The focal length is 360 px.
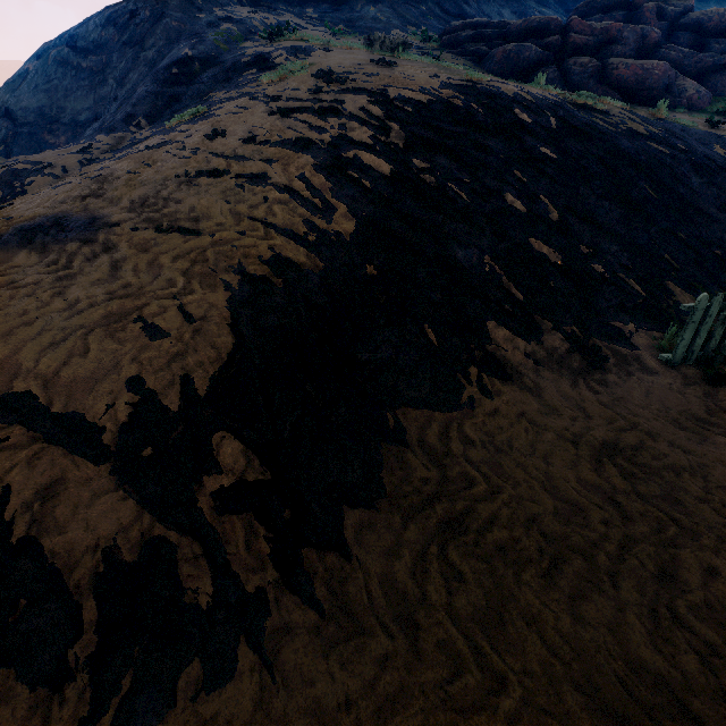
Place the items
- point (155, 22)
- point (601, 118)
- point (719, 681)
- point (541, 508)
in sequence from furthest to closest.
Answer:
point (155, 22), point (601, 118), point (541, 508), point (719, 681)

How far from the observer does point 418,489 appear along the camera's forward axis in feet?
10.2

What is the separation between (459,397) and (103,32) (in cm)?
2505

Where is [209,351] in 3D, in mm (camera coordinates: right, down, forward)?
(-1154, -89, 2725)

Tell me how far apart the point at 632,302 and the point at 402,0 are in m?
25.9

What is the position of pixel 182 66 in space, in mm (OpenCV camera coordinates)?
(-6616, -10847, 13273)

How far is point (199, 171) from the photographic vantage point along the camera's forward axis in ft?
17.6

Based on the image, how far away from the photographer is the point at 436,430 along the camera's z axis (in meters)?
3.69

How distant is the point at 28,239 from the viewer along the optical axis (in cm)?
400

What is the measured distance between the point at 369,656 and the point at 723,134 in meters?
17.1

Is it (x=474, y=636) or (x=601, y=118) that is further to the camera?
(x=601, y=118)

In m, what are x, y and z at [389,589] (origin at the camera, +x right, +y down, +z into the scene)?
(0.17, 1.47, 2.36)

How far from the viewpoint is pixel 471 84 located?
898cm

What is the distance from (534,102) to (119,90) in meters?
18.3

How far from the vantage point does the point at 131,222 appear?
13.9ft

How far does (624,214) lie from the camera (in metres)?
7.46

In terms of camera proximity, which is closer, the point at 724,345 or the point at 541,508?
the point at 541,508

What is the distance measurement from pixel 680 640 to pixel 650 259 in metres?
6.91

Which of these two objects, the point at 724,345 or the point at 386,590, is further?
the point at 724,345

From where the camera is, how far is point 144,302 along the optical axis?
305 cm

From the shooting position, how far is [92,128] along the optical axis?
14836 millimetres

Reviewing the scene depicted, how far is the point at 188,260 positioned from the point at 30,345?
147cm

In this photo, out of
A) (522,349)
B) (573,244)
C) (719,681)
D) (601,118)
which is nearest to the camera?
(719,681)
